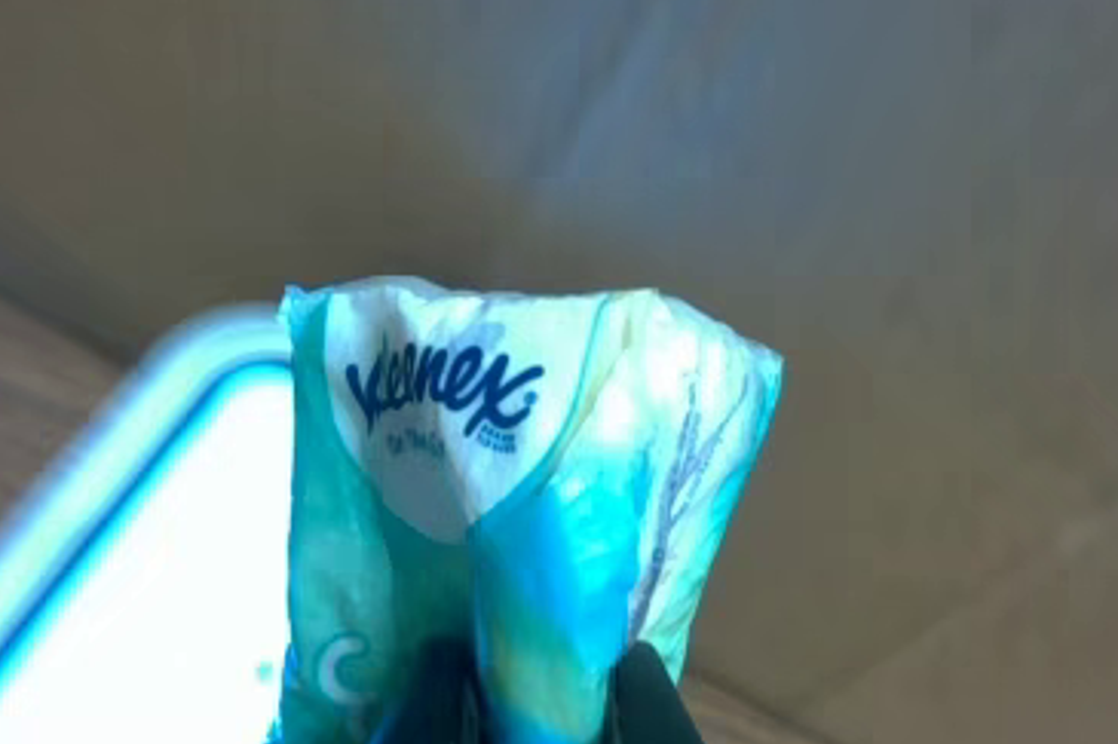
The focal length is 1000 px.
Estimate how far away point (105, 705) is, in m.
0.149
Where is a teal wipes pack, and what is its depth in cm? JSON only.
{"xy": [528, 430], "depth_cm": 8.0}
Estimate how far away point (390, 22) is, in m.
0.192
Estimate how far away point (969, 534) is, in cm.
23.3
